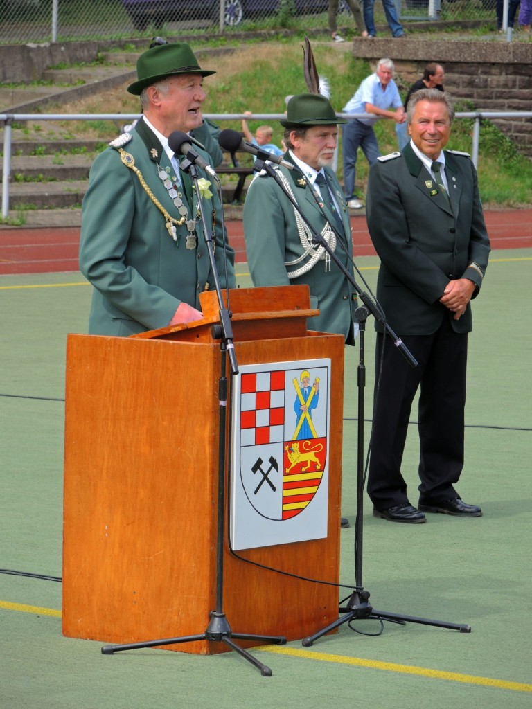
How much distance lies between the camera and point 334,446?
8.68m

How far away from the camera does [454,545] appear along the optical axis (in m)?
11.2

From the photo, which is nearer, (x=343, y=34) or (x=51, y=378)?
(x=51, y=378)

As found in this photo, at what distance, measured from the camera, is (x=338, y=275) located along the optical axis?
38.3 ft

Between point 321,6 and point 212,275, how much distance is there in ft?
140

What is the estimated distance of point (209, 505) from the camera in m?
8.05

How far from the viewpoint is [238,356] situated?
8.09 meters

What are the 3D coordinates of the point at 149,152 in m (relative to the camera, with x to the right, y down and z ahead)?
(-0.40, -0.69, 9.07)

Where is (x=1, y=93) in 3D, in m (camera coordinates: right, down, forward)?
(-4.35, -4.31, 43.47)

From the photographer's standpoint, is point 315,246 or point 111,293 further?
point 315,246

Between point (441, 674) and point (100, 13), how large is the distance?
39713 mm

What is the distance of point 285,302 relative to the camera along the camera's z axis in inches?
338

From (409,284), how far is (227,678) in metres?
4.22

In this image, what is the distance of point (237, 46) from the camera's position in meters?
47.6

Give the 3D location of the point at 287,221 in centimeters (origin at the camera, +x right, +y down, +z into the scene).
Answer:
(9, -58, 1150)

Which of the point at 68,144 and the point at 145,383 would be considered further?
the point at 68,144

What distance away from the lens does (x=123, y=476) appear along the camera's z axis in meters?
8.30

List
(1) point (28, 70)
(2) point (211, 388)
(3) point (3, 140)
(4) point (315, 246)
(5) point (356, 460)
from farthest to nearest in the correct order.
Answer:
1. (1) point (28, 70)
2. (3) point (3, 140)
3. (5) point (356, 460)
4. (4) point (315, 246)
5. (2) point (211, 388)

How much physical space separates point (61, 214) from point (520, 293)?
9837 millimetres

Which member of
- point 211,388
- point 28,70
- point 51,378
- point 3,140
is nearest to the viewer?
point 211,388

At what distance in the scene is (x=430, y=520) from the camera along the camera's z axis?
1207 centimetres

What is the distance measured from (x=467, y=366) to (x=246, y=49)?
28.7 meters

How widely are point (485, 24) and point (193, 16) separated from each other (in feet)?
18.2
